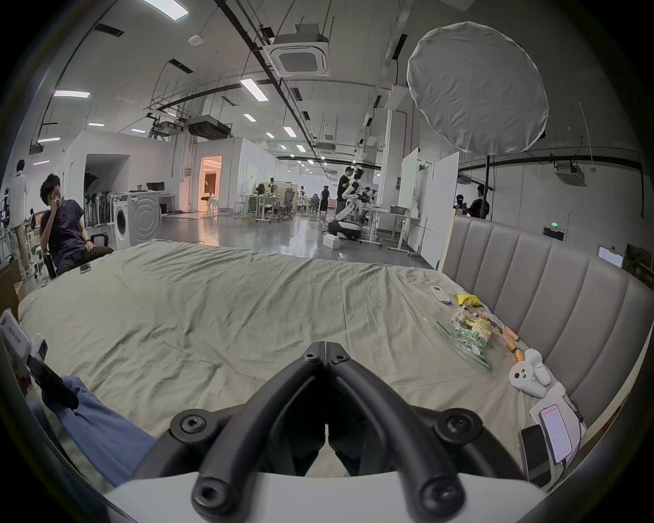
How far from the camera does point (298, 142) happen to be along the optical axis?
22.528ft

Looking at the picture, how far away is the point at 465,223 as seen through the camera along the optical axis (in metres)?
0.824

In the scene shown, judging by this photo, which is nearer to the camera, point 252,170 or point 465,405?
point 465,405

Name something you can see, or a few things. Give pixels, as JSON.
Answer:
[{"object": "padded headboard", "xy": [552, 300]}, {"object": "phone", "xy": [555, 439]}]

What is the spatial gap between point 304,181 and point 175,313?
724.0 cm

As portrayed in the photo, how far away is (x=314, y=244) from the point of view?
11.615 feet

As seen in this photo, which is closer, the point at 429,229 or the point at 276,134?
the point at 429,229

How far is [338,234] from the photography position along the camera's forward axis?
13.435 ft

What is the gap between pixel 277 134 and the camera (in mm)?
6597

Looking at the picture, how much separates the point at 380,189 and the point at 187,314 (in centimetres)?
585.0

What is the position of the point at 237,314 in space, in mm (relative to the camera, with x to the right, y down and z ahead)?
(-238, 139, 467)

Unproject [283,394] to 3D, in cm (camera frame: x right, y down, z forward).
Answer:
(-1.7, 5.1, 6.2)

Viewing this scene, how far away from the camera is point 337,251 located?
319.3 cm

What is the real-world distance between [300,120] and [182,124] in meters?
4.644

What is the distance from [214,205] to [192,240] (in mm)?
3540

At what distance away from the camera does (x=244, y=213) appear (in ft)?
20.646

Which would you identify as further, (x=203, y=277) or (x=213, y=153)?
(x=213, y=153)

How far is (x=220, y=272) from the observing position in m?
0.688
